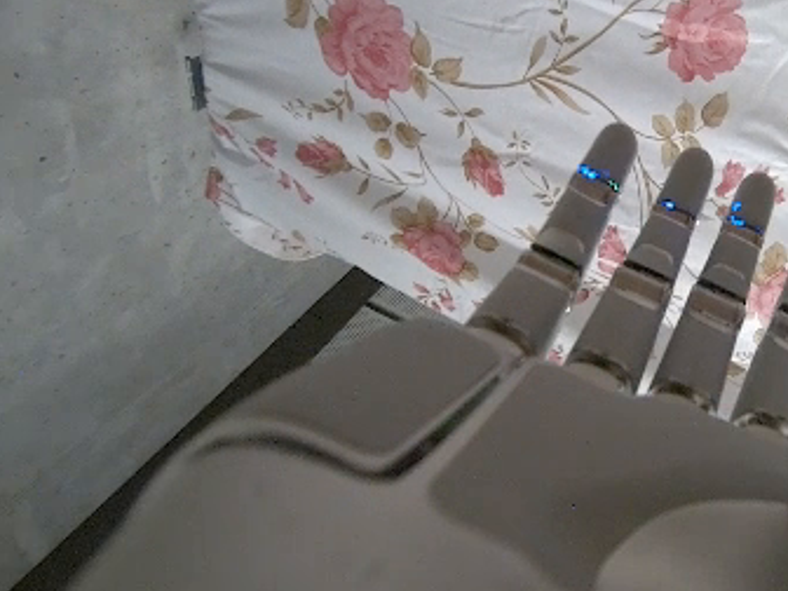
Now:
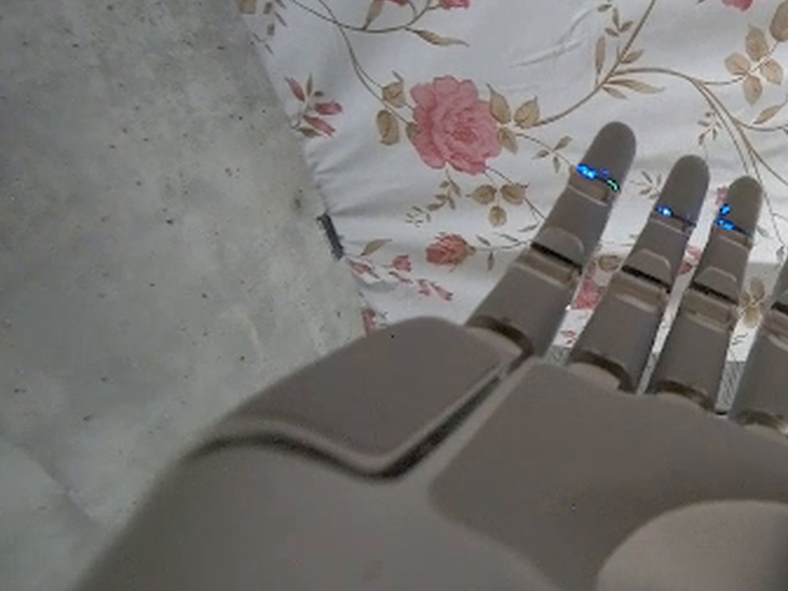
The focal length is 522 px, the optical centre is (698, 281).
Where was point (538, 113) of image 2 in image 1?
[458, 74]
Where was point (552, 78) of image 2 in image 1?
[483, 49]
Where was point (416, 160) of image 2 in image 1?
[316, 55]
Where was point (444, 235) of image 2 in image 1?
[322, 139]
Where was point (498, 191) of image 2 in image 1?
[393, 125]
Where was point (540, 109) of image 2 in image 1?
[462, 71]
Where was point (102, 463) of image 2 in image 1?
out of view
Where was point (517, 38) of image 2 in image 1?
out of view
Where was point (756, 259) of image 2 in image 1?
hidden
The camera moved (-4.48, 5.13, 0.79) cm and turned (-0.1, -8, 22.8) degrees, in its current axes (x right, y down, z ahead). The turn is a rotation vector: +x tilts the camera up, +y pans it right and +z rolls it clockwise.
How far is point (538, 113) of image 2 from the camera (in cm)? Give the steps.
Match in image 1: (458, 74)
Lens distortion: small, but non-square pixels can throw off triangulation
Depth: about 44.1 cm
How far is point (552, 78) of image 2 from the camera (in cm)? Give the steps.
Match in image 1: (483, 49)
Lens distortion: small, but non-square pixels can throw off triangulation
Depth: about 42.4 cm
